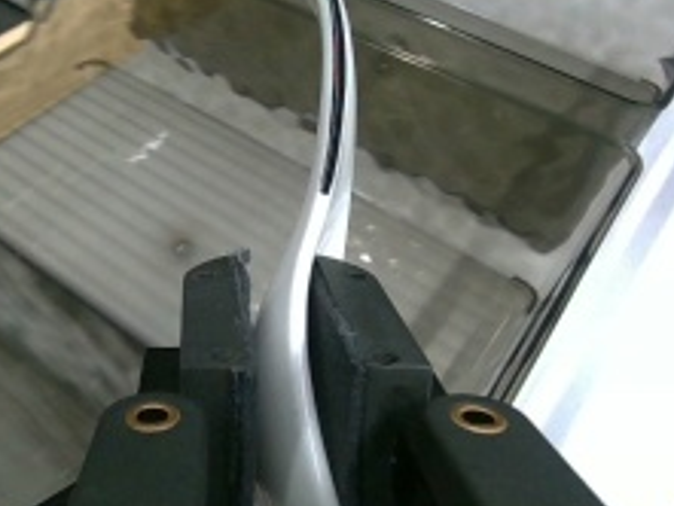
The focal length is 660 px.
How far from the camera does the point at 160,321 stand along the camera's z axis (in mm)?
247

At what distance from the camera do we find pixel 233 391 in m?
0.08

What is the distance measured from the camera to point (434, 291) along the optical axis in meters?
0.28

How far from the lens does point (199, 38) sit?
302mm

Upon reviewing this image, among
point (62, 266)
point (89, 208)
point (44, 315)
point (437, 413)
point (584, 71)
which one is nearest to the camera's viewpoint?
point (437, 413)

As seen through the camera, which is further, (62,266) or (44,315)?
(62,266)

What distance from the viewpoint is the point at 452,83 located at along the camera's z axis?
0.25m

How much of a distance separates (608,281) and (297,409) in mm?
239

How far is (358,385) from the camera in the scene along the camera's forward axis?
0.255 feet

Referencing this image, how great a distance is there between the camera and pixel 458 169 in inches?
10.81

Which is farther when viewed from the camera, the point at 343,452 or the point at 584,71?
the point at 584,71

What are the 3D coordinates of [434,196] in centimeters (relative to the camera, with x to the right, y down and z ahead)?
(3.9, -2.4, 29.1)

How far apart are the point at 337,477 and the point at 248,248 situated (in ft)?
0.66

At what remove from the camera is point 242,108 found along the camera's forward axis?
31.5 centimetres

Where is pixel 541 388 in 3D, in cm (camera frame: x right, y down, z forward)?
(7.3, 5.0, 25.8)

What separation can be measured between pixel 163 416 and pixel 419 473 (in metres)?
0.03

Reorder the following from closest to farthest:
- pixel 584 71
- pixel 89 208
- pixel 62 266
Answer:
1. pixel 62 266
2. pixel 89 208
3. pixel 584 71

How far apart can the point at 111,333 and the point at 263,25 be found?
170 millimetres

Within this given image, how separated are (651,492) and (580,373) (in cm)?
4.5

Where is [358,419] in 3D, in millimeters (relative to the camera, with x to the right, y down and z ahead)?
(2, 20, 79)

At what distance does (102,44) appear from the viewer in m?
0.33

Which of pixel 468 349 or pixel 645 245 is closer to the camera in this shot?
pixel 468 349

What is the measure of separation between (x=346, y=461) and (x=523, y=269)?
22.6 centimetres
